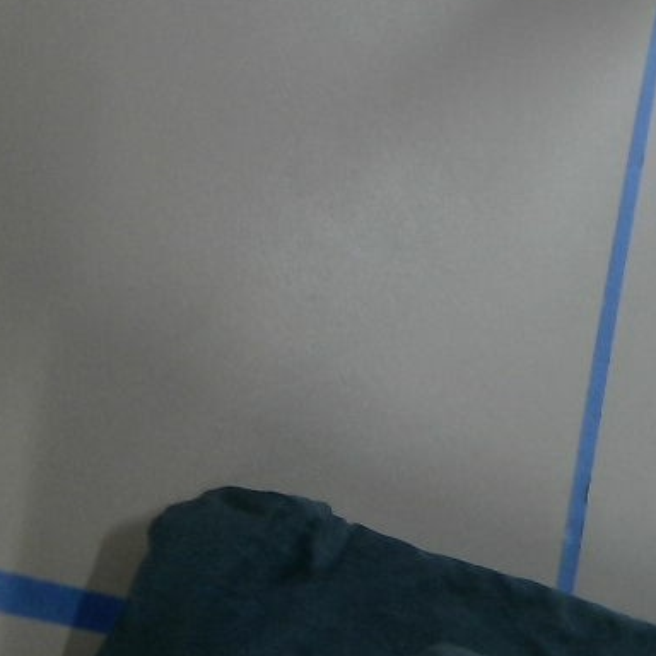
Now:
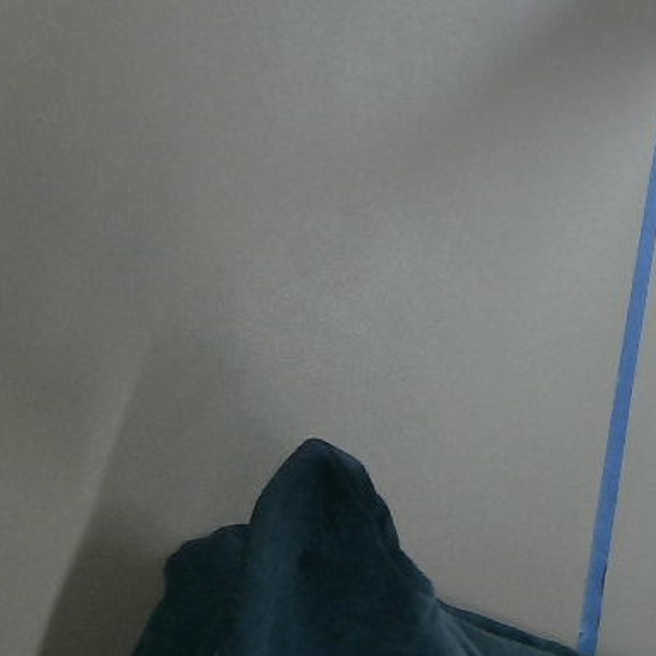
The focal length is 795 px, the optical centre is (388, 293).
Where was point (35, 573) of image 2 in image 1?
[50, 465]
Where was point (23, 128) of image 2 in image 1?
[27, 50]
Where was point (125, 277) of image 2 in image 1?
[128, 194]
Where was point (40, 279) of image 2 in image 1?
[47, 194]
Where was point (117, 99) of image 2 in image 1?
[116, 24]
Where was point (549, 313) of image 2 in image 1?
[536, 238]
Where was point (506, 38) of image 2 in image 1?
out of view
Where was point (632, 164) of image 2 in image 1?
[620, 96]
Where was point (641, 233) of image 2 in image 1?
[628, 163]
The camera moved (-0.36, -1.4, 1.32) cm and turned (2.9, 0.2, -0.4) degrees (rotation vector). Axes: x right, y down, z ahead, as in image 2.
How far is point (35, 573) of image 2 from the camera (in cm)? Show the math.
Match in image 1: (50, 465)
Lens distortion: small
With the camera's turn undone = (50, 465) rotated by (-2.9, -0.2, 0.4) degrees = (41, 505)
Shift in y = 505 − 573 = -68 px
Pixels from centre = 505 − 293 = 212 px
Depth = (focal length × move down − pixels from centre × move ahead) / shift = (795 × (-1.4) − 212 × 1.32) / (-68) = (-1113 − 279.84) / (-68) = -1392.84 / (-68) = 20.5 cm
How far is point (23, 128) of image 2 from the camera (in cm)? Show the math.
Match in image 1: (27, 50)
Lens distortion: small
With the camera's turn undone = (27, 50) rotated by (-2.9, -0.2, 0.4) degrees = (30, 91)
Shift in y = 91 − 128 = -37 px
Pixels from centre = 91 − 293 = -202 px
Depth = (focal length × move down − pixels from centre × move ahead) / shift = (795 × (-1.4) − (-202) × 1.32) / (-37) = (-1113 − (-266.64)) / (-37) = -846.36 / (-37) = 22.9 cm
